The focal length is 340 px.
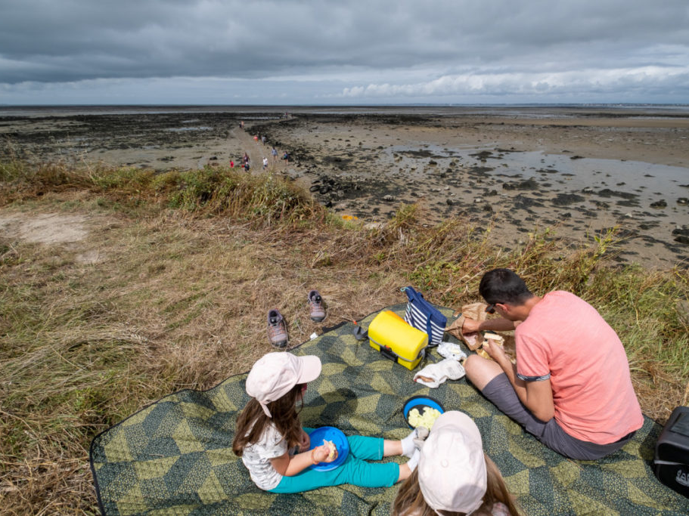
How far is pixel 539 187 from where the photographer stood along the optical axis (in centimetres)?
1278

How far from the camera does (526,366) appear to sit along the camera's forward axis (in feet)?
8.07

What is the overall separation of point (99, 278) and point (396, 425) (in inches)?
190

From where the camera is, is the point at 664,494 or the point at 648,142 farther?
the point at 648,142

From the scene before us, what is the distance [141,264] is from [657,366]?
7.21 metres

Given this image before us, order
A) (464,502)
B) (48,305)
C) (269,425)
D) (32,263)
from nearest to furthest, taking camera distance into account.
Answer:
1. (464,502)
2. (269,425)
3. (48,305)
4. (32,263)

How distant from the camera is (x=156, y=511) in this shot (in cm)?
233

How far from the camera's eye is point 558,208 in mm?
10674

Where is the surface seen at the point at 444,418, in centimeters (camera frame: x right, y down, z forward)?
(52, 84, 174)

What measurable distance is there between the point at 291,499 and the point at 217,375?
1605 millimetres

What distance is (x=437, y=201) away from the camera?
11.8m

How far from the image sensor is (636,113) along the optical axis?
61.6 metres

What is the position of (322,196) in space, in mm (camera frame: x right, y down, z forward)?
(-781, -2303, 12575)

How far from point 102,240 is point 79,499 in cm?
521

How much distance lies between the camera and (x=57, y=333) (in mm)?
3835

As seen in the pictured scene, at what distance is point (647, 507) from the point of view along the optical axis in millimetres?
2326

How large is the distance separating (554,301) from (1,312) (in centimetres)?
586

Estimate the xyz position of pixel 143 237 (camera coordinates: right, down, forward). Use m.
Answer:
(-3.80, -0.39, 6.61)

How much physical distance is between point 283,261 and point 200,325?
203 centimetres

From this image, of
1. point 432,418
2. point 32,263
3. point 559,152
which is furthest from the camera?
point 559,152

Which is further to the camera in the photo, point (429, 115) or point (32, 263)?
point (429, 115)

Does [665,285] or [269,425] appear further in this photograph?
[665,285]

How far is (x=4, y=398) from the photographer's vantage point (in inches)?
121
